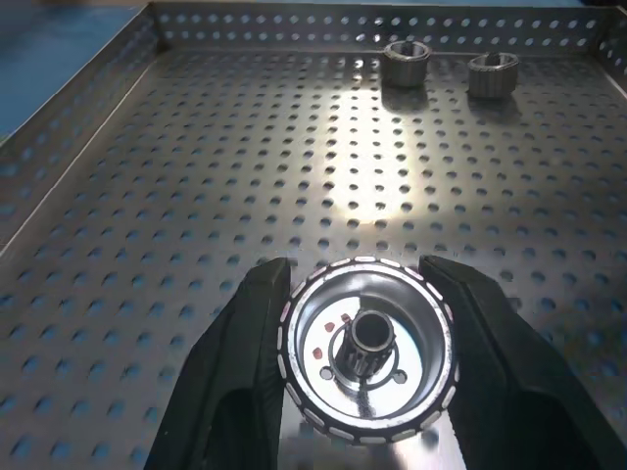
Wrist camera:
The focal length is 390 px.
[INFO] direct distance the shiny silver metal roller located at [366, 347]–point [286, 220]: 15.0 cm
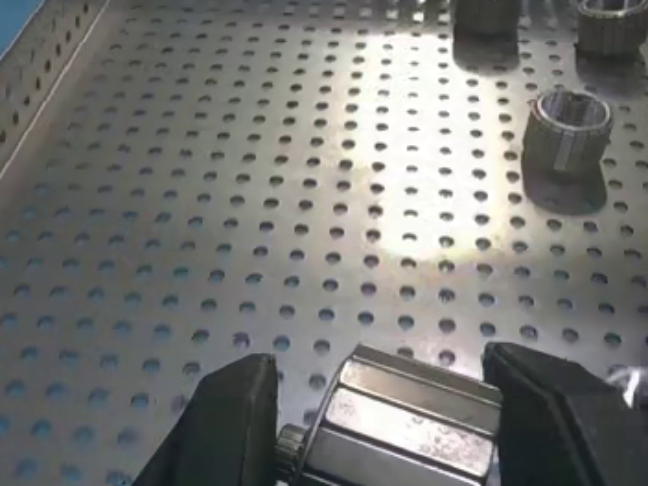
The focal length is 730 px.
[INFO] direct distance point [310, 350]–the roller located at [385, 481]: 17.7 cm
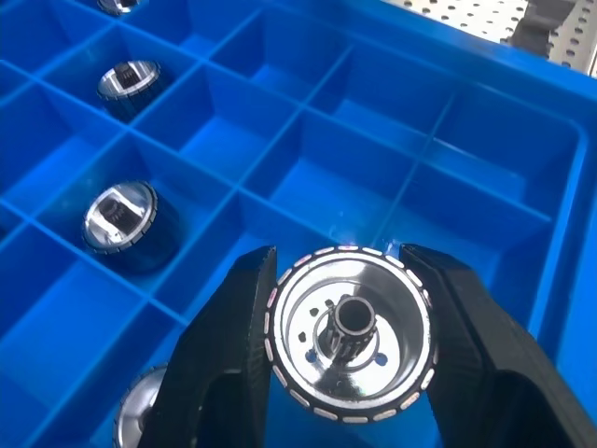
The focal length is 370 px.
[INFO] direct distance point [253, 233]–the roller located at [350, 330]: 9.3 cm
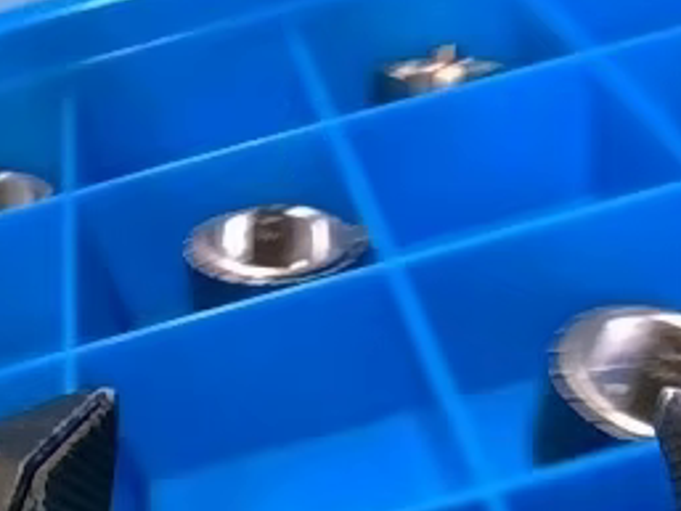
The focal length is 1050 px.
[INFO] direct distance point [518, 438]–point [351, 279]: 4.0 cm
